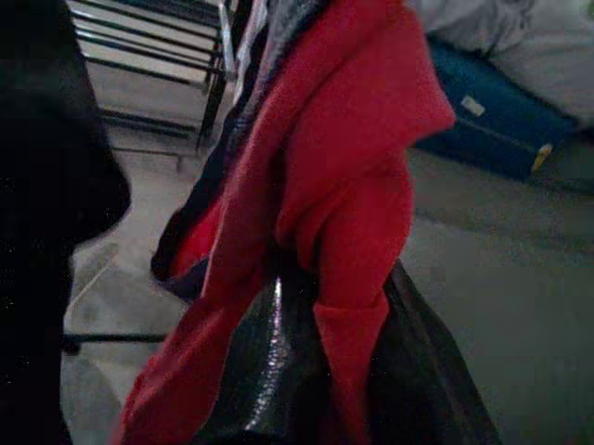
Prompt: Find the distance between the point at 462,27 and the camera. I need it in centimetres.
Response: Around 53 centimeters.

Prompt: Estimate the distance from the camera to the red garment at 342,184. I need it in centimetres.
Response: Somewhere near 6 centimeters.

Prompt: I want to know how far the point at 278,45 is from the camera. I need it in centimetres.
Response: Maybe 7 centimeters.

Prompt: I'd like the distance from the camera to the point at 252,150. I need it in centimetres.
Response: That's 7 centimeters.

Prompt: Give the range difference of the point at 143,309 relative to the point at 510,51. I need it in centimetres.
Response: It's 26 centimeters deeper.

